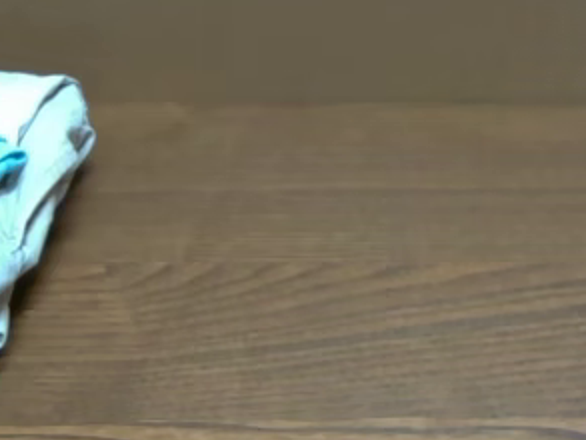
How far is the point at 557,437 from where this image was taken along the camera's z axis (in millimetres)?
291

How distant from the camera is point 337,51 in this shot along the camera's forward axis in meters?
0.59

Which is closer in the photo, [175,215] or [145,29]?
[175,215]

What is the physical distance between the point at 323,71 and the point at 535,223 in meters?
0.25

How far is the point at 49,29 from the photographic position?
56.3 centimetres

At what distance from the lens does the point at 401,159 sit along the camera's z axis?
513 millimetres

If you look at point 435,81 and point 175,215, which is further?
point 435,81

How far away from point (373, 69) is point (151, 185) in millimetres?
246

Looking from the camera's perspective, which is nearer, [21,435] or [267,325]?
[21,435]

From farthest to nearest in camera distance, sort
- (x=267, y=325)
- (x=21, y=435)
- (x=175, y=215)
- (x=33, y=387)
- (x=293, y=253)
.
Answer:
(x=175, y=215), (x=293, y=253), (x=267, y=325), (x=33, y=387), (x=21, y=435)

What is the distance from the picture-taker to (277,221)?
1.425ft

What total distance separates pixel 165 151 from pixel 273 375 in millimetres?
255

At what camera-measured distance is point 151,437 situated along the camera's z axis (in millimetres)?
282

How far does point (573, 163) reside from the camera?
0.52 meters

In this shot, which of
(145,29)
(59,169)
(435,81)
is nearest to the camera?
(59,169)

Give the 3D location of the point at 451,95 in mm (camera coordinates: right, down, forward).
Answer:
(147, -116, 619)

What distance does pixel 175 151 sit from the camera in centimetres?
51.6

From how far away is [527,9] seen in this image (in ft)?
1.89

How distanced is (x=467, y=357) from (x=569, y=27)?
38.3 centimetres

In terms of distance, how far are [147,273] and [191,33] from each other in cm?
27.4

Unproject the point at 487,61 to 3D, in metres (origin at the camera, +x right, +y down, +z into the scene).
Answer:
(0.175, -0.144, 0.602)

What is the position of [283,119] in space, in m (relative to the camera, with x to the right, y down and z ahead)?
(-0.009, -0.088, 0.574)

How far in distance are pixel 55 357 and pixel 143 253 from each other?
0.315 feet
